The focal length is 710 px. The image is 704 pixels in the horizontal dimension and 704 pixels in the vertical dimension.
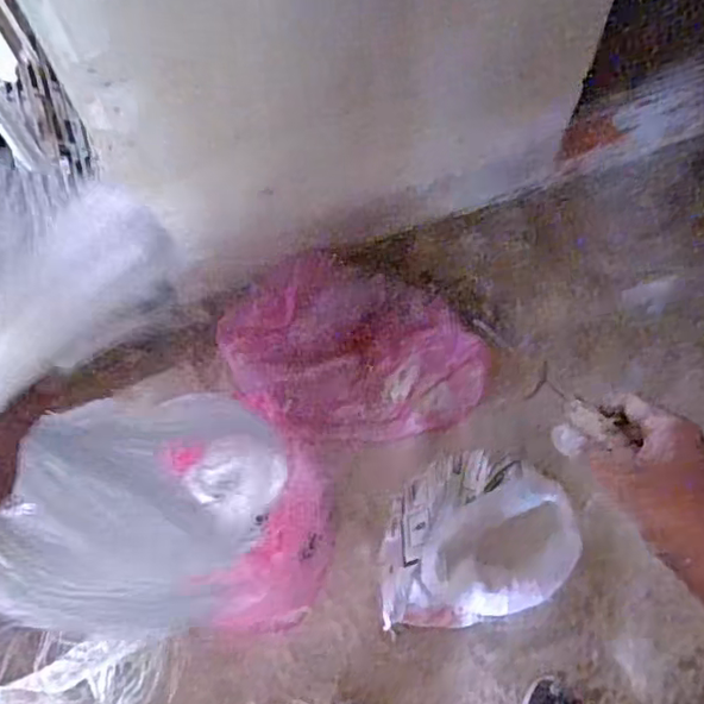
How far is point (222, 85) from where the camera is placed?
121.8cm

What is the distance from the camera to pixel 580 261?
64.37 inches

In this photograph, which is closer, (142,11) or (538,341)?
(142,11)

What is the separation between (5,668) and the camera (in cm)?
116.1

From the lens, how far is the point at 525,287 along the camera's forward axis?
1.66m

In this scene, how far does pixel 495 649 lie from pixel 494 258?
2.772 ft

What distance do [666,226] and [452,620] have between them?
974 mm

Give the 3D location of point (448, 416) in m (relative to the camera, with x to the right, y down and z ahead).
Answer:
(0.213, 0.143, 1.561)

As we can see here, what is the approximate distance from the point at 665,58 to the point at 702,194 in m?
0.31

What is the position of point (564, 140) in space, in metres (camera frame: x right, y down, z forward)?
(0.460, -0.458, 1.538)

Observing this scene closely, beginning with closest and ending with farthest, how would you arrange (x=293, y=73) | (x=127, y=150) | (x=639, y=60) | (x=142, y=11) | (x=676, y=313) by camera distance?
(x=142, y=11) → (x=127, y=150) → (x=293, y=73) → (x=639, y=60) → (x=676, y=313)

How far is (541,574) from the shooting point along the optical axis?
51.95 inches

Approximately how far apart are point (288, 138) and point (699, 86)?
2.860 ft

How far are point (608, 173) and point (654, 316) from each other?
1.122ft

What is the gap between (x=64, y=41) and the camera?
0.95 metres

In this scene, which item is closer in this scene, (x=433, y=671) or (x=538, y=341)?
(x=433, y=671)

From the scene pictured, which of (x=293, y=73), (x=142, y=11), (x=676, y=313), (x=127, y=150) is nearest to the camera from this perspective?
(x=142, y=11)

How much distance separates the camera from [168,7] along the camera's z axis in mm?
1056

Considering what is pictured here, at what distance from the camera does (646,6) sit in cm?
139.5

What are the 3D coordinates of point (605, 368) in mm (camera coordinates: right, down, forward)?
(581, 37, 1625)

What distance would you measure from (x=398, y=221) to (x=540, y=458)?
61.1 cm

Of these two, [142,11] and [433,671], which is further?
[433,671]

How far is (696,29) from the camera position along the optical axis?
1426 mm
